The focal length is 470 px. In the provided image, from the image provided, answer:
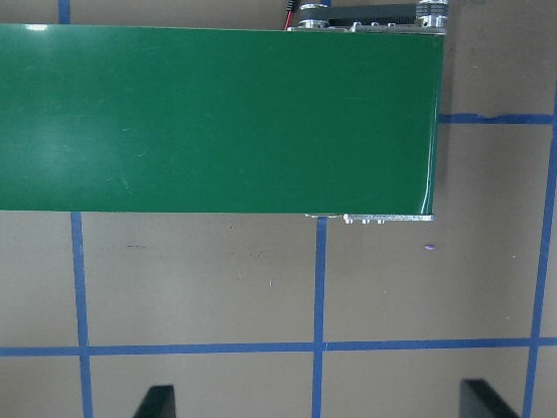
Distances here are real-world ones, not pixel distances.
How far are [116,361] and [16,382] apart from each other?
0.106m

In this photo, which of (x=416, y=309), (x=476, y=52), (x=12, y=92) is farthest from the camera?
(x=416, y=309)

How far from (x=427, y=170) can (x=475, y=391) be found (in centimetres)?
29.2

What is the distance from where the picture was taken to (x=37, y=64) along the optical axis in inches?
14.69

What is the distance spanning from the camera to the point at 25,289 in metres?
0.467

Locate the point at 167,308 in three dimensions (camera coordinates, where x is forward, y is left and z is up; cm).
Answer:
(47.7, 11.4, -10.3)

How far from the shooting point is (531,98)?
464mm

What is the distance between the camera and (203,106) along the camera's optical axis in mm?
385

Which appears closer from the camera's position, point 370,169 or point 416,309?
point 370,169

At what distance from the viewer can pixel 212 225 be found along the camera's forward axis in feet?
1.532

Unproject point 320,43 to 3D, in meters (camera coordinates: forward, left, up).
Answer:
(0.382, -0.034, 0.134)

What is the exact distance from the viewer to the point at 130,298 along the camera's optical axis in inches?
18.66

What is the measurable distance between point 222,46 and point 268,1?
9.3cm

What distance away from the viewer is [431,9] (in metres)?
0.380

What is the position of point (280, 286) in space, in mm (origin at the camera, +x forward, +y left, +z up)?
(480, -2, -80)

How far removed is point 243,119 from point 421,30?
16.4cm

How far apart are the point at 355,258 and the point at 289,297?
79 mm

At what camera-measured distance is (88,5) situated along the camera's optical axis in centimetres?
43.0

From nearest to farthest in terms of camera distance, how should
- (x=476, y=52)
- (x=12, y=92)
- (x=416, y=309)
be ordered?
(x=12, y=92) → (x=476, y=52) → (x=416, y=309)

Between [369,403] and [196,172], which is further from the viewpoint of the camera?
[369,403]

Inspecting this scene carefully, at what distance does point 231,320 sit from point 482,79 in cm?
35.1

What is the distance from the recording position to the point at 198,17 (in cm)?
43.6

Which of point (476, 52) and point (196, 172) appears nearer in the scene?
point (196, 172)
